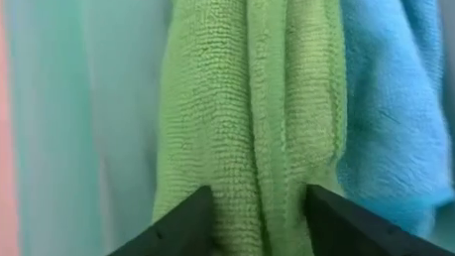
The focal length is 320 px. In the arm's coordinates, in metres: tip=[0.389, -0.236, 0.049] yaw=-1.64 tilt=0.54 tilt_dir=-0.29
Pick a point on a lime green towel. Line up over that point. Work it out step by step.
Lime green towel: at (247, 90)
Where the gripper would land: (259, 196)
Offset right in the picture ≈ -0.006 m
Offset up in the picture ≈ 0.033 m
Picture right, in the arm's axes = (cos(yaw), sin(yaw)) = (cos(-1.64), sin(-1.64)) = (-0.069, -0.998)
Picture up, in the arm's axes = (-sin(yaw), cos(yaw)) = (0.998, -0.069)
Move = offset right * picture right + offset up * picture up = -0.006 * (-0.069, -0.998) + 0.033 * (0.998, -0.069) = (0.033, 0.004) m
Goal = tip + move = (0.389, -0.236) + (0.033, 0.004) = (0.422, -0.232) m
Distance to move = sqrt(0.033^2 + 0.004^2) = 0.033 m
Lined up before the move (within 0.02 m)? 0.033 >= 0.02, so no
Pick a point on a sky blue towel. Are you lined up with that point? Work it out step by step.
Sky blue towel: at (397, 90)
Where the gripper would land: (259, 196)
Offset right in the picture ≈ 0.052 m
Offset up in the picture ≈ 0.038 m
Picture right, in the arm's axes = (cos(yaw), sin(yaw)) = (cos(-1.64), sin(-1.64)) = (-0.069, -0.998)
Picture up, in the arm's axes = (-sin(yaw), cos(yaw)) = (0.998, -0.069)
Move = offset right * picture right + offset up * picture up = 0.052 * (-0.069, -0.998) + 0.038 * (0.998, -0.069) = (0.034, -0.055) m
Goal = tip + move = (0.389, -0.236) + (0.034, -0.055) = (0.423, -0.291) m
Distance to move = sqrt(0.034^2 + (-0.055)^2) = 0.065 m
Lined up (within 0.02 m)? 0.065 >= 0.02, so no
